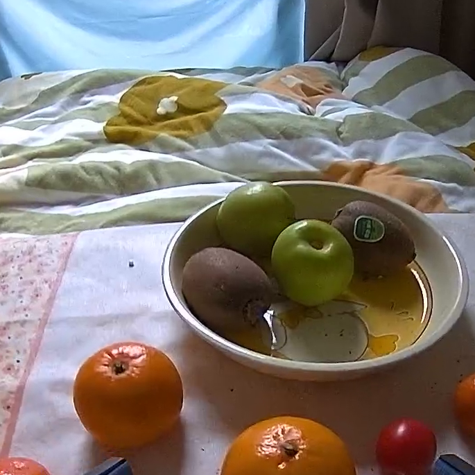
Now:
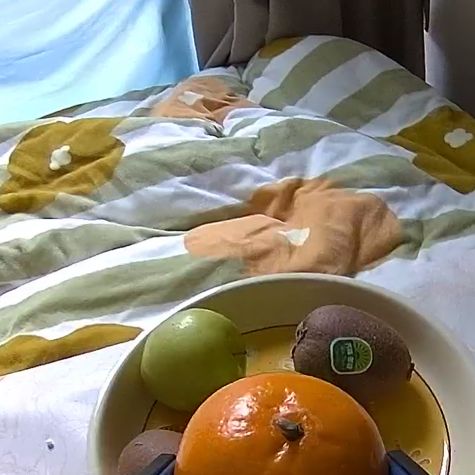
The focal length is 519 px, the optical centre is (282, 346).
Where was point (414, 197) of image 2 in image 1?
[467, 195]
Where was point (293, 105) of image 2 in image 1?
[381, 105]
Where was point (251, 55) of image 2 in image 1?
[352, 56]
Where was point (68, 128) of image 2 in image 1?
[179, 83]
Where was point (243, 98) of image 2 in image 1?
[338, 92]
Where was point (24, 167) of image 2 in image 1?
[133, 108]
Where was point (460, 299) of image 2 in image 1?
[468, 237]
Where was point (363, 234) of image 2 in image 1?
hidden
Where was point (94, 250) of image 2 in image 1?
[183, 182]
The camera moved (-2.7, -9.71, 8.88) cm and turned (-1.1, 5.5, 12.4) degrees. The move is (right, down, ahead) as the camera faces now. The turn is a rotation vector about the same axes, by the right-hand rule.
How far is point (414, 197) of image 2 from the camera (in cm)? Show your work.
Same point in image 1: (467, 195)
Lens distortion: too large to triangulate
Depth ≈ 70.6 cm
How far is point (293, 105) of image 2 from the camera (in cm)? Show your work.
Same point in image 1: (381, 105)
Lens distortion: too large to triangulate
Depth ≈ 97.9 cm
